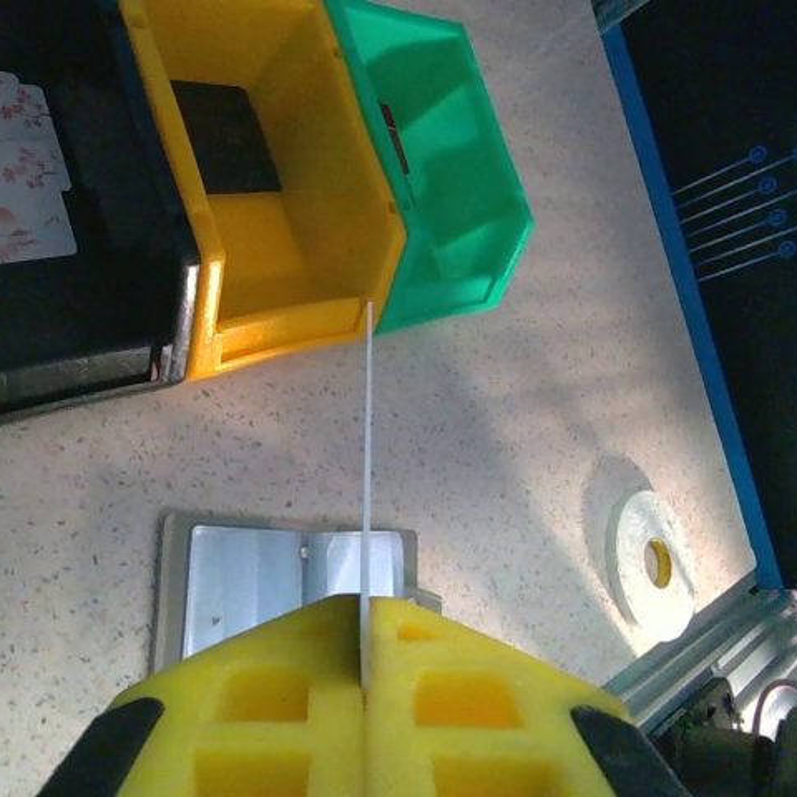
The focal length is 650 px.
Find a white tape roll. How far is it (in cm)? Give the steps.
Pixel: (648, 555)
Opposite edges: (630, 498), (671, 638)
Apparent size = √((671 − 630)² + (638 − 498)²) = 146 px
Actual size ≈ 12.1 cm
Depth = focal length × actual size / apparent size = 650 × 12.1 / 146 = 53.9 cm
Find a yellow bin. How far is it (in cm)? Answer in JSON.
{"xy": [294, 258], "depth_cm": 38.4}
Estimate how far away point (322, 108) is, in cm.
34.7
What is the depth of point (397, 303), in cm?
37.0
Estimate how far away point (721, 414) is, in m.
0.715
